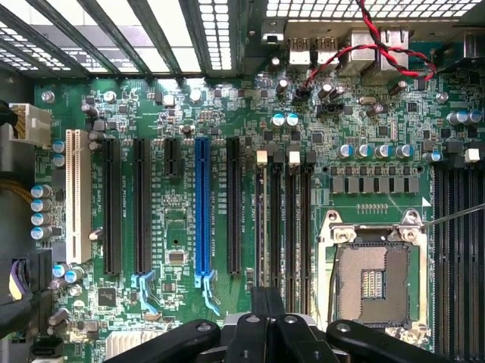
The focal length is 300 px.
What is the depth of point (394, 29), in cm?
17.5
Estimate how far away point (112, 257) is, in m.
0.196
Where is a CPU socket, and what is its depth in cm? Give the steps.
Pixel: (373, 280)
Edge pixels: (317, 276), (427, 276)
Size in pixels = 427 - 317 = 110 px
Physical size ~ 7.8 cm
Distance from the camera = focal length * physical size / size in pixels = 300 * 7.8 / 110 = 21.3 cm
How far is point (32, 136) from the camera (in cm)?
18.4
